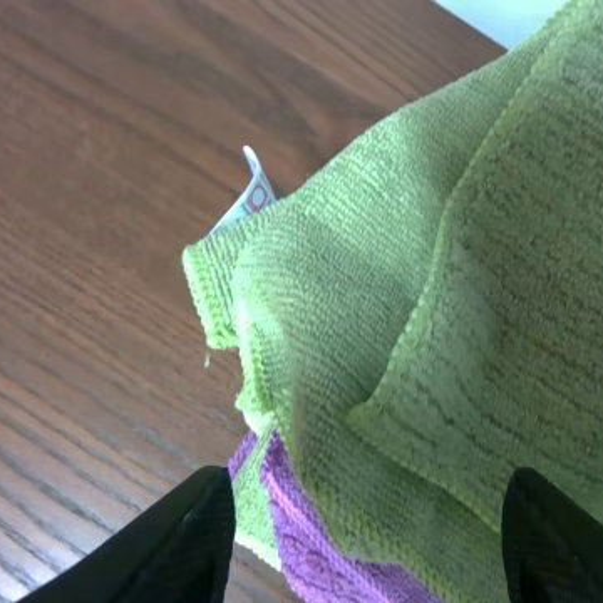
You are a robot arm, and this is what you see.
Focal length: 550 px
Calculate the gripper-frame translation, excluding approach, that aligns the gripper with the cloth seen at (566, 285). right by 0.049 m / up by 0.019 m
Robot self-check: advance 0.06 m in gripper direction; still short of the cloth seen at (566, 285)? no
